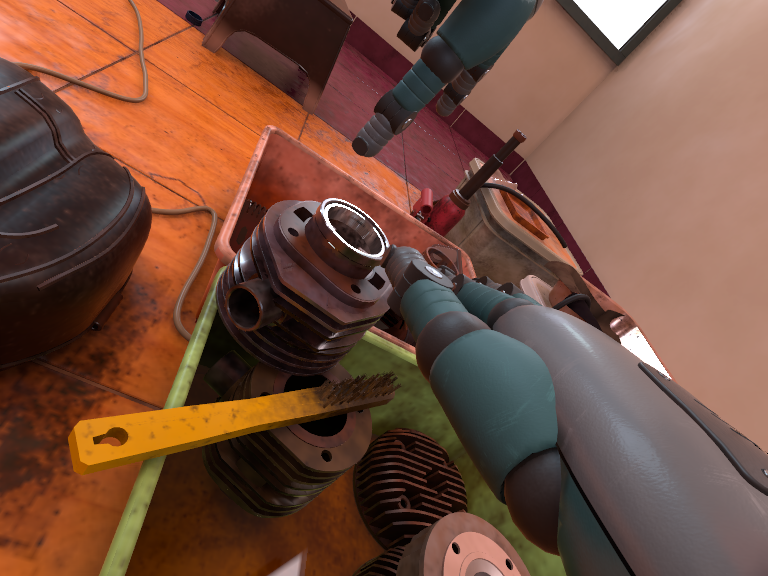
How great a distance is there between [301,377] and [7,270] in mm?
208

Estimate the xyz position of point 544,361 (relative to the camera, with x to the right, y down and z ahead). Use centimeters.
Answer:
(3.7, 1.7, 10.6)

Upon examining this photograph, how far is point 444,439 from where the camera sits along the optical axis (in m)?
0.559

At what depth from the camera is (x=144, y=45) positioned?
32.27 inches

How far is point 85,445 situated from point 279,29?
989 millimetres

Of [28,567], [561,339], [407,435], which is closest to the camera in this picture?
[561,339]

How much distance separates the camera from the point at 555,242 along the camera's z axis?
94.8 cm

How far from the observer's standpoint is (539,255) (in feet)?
2.854

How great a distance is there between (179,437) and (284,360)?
100 mm

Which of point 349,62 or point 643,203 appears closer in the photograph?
point 643,203

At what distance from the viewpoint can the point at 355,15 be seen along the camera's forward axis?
6.160ft

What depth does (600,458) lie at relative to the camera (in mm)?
80

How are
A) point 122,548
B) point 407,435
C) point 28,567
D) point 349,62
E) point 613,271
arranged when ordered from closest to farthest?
point 122,548 → point 28,567 → point 407,435 → point 613,271 → point 349,62

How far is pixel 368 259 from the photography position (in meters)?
0.332

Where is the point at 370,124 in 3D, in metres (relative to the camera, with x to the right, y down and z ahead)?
(-0.007, -0.087, 0.250)

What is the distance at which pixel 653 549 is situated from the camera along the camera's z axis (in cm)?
6.6

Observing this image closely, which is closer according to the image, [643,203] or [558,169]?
[643,203]

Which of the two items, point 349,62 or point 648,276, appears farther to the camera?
point 349,62

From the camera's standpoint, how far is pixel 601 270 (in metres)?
1.484

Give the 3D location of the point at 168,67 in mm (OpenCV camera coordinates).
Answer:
(-379, -388, 822)

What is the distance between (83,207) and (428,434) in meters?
0.414

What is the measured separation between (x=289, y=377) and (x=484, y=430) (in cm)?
28.3

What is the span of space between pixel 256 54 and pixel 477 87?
1192mm
